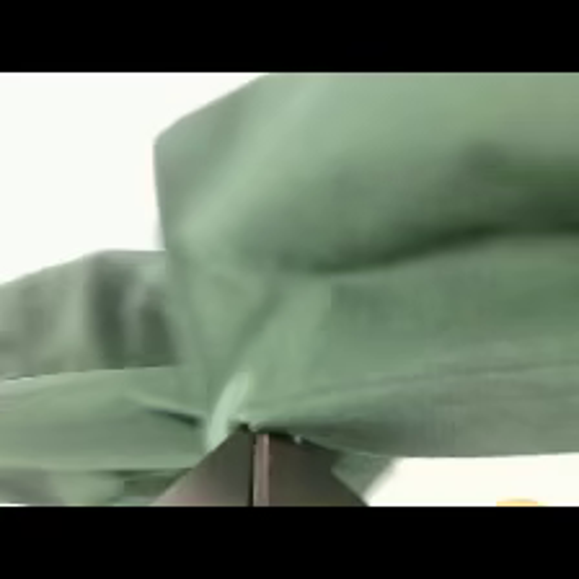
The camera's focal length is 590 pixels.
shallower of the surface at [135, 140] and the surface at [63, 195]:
surface at [135, 140]
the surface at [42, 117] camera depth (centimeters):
37.8
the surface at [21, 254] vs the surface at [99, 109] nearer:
surface at [99, 109]
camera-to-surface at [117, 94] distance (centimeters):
32.1
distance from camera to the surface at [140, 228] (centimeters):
33.0
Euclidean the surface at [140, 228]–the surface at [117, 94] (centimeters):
7.3
